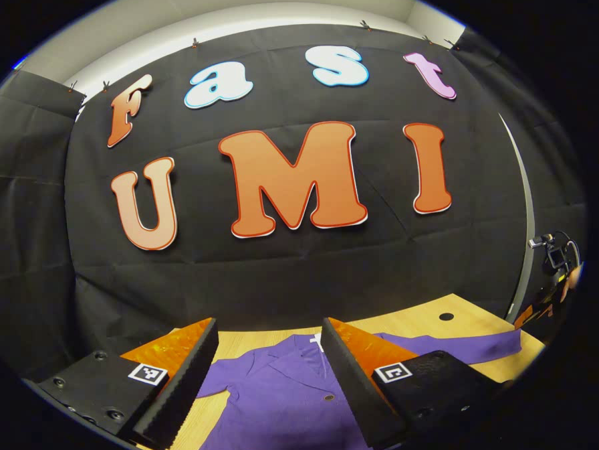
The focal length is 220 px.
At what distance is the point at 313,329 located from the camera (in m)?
0.684

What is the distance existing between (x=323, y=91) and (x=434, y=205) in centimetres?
50.0

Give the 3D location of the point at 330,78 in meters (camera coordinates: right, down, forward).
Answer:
(0.118, -0.502, 0.502)

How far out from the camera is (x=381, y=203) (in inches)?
23.38

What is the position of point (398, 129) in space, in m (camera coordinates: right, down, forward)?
(0.303, -0.312, 0.524)

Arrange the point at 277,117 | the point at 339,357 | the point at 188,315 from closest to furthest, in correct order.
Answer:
the point at 339,357, the point at 277,117, the point at 188,315

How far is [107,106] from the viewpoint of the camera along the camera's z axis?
495 mm

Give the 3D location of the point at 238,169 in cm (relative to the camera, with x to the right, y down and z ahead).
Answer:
(-16.3, -17.6, 55.4)

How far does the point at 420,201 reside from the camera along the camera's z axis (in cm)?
55.8

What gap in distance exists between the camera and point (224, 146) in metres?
0.543

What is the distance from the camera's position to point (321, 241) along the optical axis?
1.995 feet

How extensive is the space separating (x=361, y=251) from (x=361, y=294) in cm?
18.1

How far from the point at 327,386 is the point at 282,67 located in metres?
1.016

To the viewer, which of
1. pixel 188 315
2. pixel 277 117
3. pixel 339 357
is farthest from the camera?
pixel 188 315

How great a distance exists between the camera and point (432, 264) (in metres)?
0.626

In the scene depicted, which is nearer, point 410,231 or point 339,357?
point 339,357

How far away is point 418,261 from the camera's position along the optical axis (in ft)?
2.081

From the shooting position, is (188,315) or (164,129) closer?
(164,129)

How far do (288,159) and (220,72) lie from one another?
0.447 metres

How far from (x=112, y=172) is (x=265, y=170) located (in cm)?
60.1

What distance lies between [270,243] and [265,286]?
165mm

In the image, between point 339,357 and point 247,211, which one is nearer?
point 339,357

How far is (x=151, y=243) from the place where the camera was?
1.964 ft
